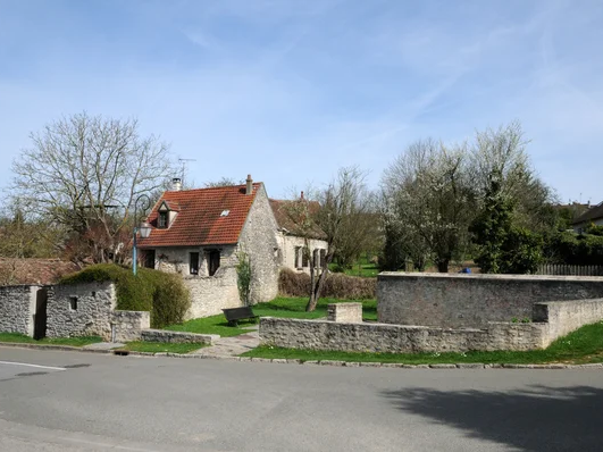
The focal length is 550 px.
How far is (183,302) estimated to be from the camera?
24.8 m

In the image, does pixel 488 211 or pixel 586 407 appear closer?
pixel 586 407

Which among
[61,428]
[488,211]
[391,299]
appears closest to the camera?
[61,428]

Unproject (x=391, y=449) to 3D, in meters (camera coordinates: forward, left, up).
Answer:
(7.29, -1.20, -2.98)

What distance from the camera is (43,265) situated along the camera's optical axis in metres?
33.2

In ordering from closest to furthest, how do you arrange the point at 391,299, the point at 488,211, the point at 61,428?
the point at 61,428
the point at 391,299
the point at 488,211

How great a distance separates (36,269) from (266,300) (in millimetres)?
13758

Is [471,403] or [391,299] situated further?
[391,299]

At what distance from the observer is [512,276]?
21.0m

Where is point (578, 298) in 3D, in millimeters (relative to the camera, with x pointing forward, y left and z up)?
(19193, -9811, -2554)

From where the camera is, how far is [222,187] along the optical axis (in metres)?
37.5

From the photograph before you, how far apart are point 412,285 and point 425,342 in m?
7.72

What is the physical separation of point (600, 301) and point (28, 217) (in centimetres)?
3271

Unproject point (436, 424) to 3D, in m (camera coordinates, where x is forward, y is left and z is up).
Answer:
(8.42, -2.09, -3.06)

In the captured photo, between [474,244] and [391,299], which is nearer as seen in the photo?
[391,299]

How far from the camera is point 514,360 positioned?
13.8 m

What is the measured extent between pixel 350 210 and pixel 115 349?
2143cm

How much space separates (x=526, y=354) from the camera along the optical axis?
46.4 feet

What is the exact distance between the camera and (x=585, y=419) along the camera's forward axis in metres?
8.34

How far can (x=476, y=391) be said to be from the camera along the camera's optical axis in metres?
10.7

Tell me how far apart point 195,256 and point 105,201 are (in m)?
7.28

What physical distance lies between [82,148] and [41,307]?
1305 centimetres

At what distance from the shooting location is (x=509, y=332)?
14683mm
